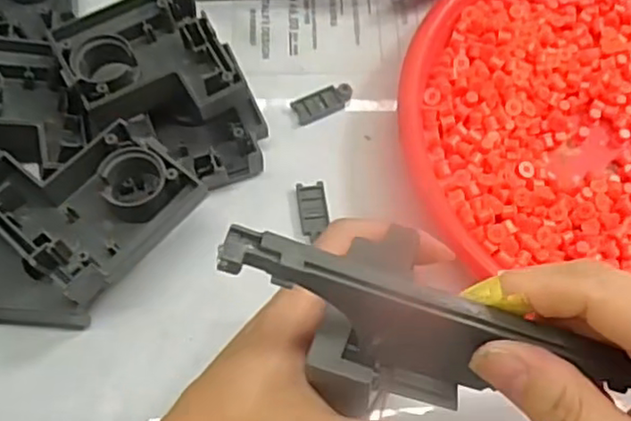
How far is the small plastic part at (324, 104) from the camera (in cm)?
36.7
